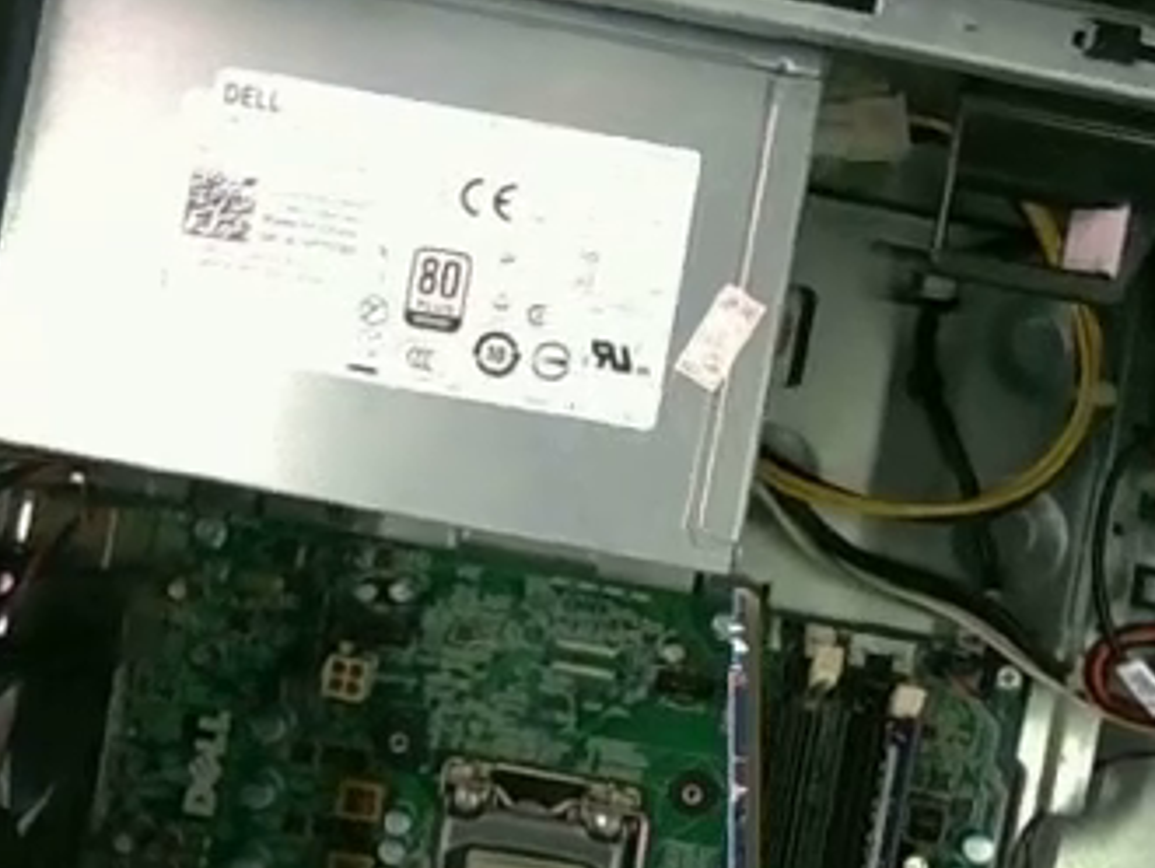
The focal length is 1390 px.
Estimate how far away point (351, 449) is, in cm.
20.7
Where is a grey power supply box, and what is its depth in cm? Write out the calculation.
Position in the image: (372, 239)
Opposite edges: (12, 169), (775, 315)
Size in the image = √((775 − 12)² + (315 − 169)²) = 777 px
Real size ≈ 11.5 cm
Depth = focal length × real size / size in the image = 1390 × 11.5 / 777 = 20.6 cm
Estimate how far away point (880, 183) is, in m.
0.34
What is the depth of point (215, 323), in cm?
20.6
